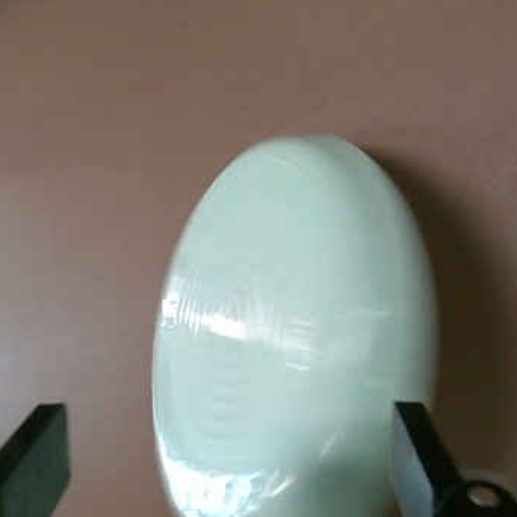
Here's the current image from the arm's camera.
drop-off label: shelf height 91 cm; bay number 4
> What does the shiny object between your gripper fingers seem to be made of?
It looks like glazed ceramic, though it could be a glossy plastic.
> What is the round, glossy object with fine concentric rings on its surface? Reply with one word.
Plate
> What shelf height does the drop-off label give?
The label gives a shelf height of 91 cm.
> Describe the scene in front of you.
A pale green, shiny round object stands tilted against a plain brown background, with a shadow to its right. Light reflects off its surface in bright patches. Dark gripper fingers show at the lower left and lower right edges.
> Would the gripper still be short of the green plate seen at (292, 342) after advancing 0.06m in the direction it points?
yes
